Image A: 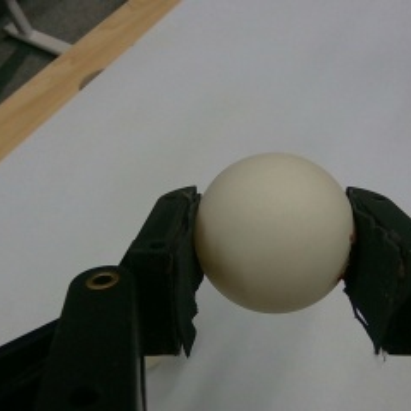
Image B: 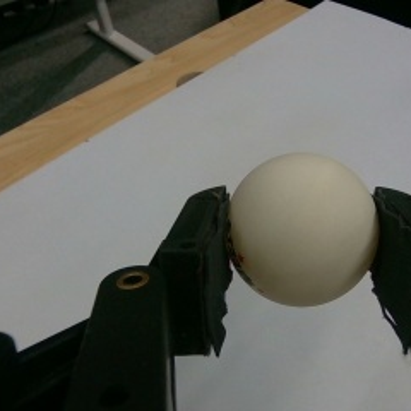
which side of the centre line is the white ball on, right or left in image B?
right
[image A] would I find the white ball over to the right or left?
right
